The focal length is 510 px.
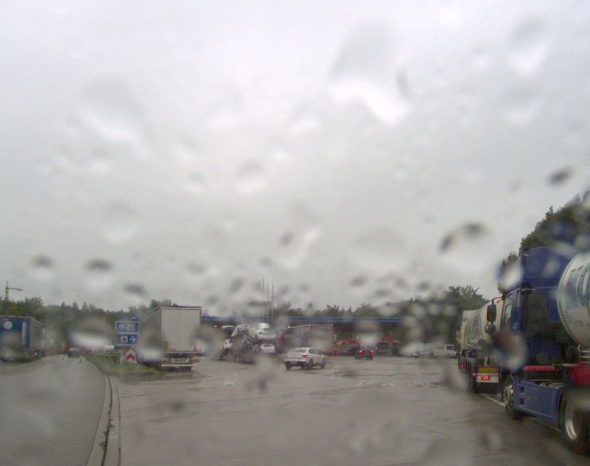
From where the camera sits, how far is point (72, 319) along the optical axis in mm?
31793

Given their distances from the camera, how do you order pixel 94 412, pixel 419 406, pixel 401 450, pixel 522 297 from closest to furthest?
pixel 401 450 → pixel 522 297 → pixel 94 412 → pixel 419 406

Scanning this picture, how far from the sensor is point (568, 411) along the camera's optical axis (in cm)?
683

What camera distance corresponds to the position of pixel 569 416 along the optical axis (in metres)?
7.22

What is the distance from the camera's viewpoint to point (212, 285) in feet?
105

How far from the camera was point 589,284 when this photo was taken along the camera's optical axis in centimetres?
745

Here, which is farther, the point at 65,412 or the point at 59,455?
the point at 65,412

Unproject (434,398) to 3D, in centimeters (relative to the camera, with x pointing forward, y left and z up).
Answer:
(1413, -402, -466)

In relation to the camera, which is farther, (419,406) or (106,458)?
(419,406)

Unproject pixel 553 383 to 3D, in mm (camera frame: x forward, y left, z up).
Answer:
(8299, -4347, -2486)

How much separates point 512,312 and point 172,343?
23.6 metres

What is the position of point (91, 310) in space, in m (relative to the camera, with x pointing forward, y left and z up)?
(32.37, 13.06, -4.89)

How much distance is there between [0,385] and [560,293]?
155 ft

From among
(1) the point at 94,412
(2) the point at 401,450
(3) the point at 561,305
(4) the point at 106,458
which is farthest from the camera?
(1) the point at 94,412

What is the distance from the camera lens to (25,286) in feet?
149

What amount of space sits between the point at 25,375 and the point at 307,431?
43.9 m

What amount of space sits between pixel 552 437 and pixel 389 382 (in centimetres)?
1439

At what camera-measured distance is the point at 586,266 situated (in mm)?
7719

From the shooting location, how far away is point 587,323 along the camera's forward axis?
7.57 m

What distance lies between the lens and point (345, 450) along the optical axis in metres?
6.88

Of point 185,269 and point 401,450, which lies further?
point 185,269

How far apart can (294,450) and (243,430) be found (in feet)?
6.52

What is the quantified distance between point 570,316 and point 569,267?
0.82 metres
